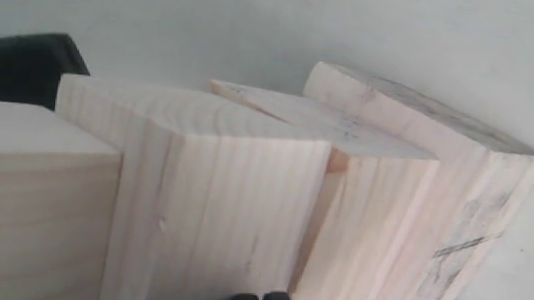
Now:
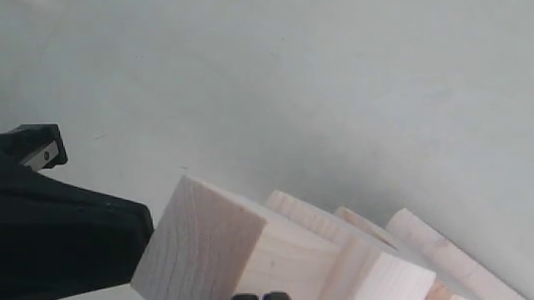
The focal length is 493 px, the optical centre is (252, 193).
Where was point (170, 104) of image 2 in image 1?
[86, 11]
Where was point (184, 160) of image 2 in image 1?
[115, 72]
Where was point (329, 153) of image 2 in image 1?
[258, 18]
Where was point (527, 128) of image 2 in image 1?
out of view
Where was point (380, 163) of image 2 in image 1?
[315, 13]
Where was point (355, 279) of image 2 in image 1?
[152, 186]
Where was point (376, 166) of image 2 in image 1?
[311, 18]
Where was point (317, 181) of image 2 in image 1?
[252, 57]
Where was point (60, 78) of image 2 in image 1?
out of view
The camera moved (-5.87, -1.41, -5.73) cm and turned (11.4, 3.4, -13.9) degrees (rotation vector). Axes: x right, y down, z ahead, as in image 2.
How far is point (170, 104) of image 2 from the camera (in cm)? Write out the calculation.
Match in image 1: (86, 11)
Lens distortion: small
With the camera's turn undone = (86, 11) rotated by (-11.4, -3.4, 13.9) degrees = (99, 77)
Shift in x = 99 - 170 = -71 px
Pixels from centre = 99 - 252 = -153 px
Depth = (focal length · move right - pixels from centre · move ahead) / shift = (493 · (-5.87) - (-153) · (-5.73)) / (-71) = (-2893.91 - 876.69) / (-71) = -3770.6 / (-71) = 53.1 cm
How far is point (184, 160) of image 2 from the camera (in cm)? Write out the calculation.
Match in image 1: (115, 72)
Lens distortion: small
With the camera's turn undone = (115, 72) rotated by (-11.4, -3.4, 13.9) degrees = (110, 138)
Shift in x = 110 - 184 = -74 px
Pixels from centre = 110 - 252 = -142 px
Depth = (focal length · move right - pixels from centre · move ahead) / shift = (493 · (-5.87) - (-142) · (-5.73)) / (-74) = (-2893.91 - 813.66) / (-74) = -3707.57 / (-74) = 50.1 cm
